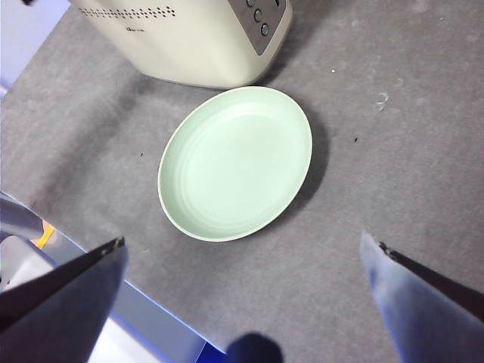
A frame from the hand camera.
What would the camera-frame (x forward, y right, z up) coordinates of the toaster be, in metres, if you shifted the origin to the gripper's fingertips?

(0.244, -0.046, 0.177)

